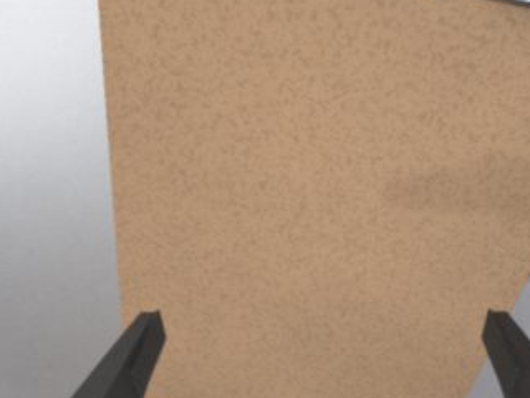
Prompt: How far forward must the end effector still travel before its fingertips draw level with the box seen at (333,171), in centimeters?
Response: approximately 6.4 centimeters

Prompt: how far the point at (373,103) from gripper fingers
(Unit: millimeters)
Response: approximately 77 millimeters

